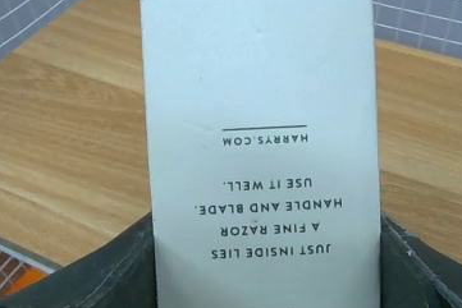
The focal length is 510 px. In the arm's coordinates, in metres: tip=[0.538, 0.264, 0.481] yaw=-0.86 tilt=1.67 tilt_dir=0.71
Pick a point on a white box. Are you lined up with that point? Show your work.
White box: pixel (260, 54)
Going straight down, the gripper lands at: (270, 219)
Gap right in the picture ≈ -0.001 m
Gap up in the picture ≈ 0.001 m
Picture right, in the arm's axes = (cos(yaw), sin(yaw)) = (cos(-0.86), sin(-0.86)) = (0.652, -0.758)
Picture up, in the arm's axes = (-sin(yaw), cos(yaw)) = (0.758, 0.652)
Move = gap right · picture right + gap up · picture up = -0.001 · (0.652, -0.758) + 0.001 · (0.758, 0.652) = (0.000, 0.001) m
Target = tip + move = (0.538, 0.264) + (0.000, 0.001) = (0.538, 0.265) m
Length of the move = √(0.000² + 0.001²) = 0.001 m
Lined up (within 0.02 m)? 0.001 < 0.02, so yes
